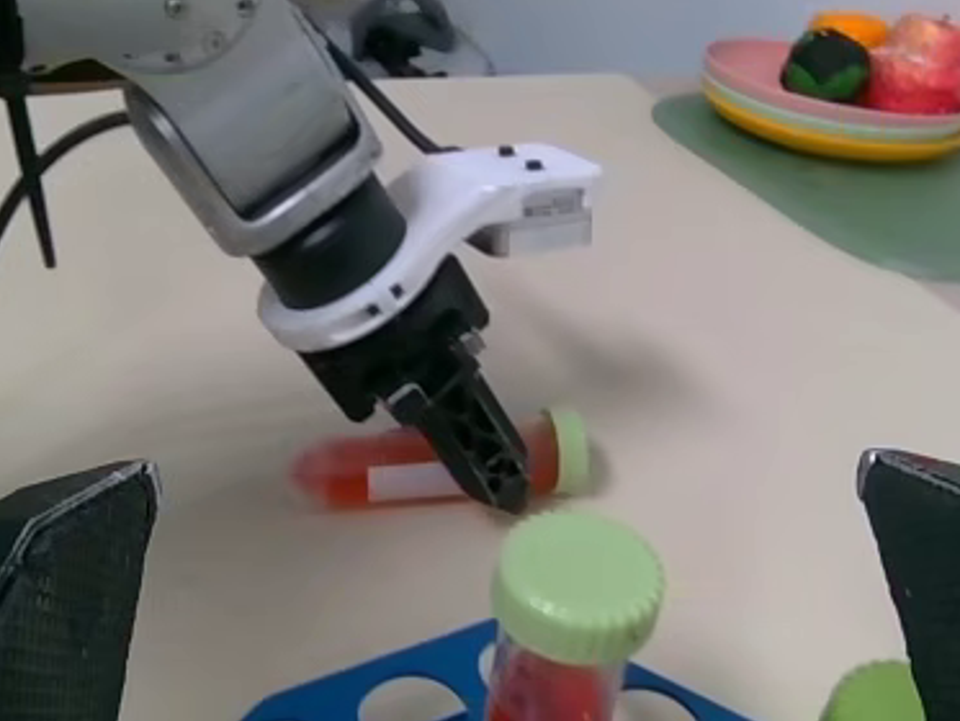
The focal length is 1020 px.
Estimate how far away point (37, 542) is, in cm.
7.4
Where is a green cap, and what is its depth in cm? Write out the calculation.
Location: (577, 588)
Edge pixels: (500, 563), (656, 615)
Apparent size = √((656 − 500)² + (615 − 563)²) = 164 px
Actual size ≈ 3.0 cm
Depth = focal length × actual size / apparent size = 1020 × 3.0 / 164 = 18.7 cm
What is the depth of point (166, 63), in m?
0.255
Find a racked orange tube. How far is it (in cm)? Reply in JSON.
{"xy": [384, 469], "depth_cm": 36.1}
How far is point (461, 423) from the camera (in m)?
0.346
